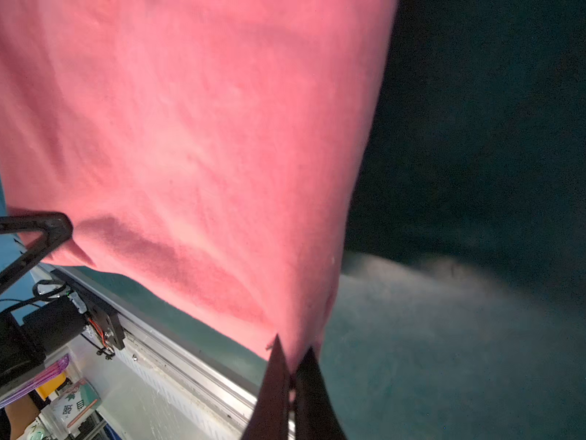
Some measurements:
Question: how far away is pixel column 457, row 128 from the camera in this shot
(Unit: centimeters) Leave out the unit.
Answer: 8.4

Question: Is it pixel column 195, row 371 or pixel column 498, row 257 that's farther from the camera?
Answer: pixel column 195, row 371

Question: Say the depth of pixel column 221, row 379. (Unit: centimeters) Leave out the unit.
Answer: 24.0

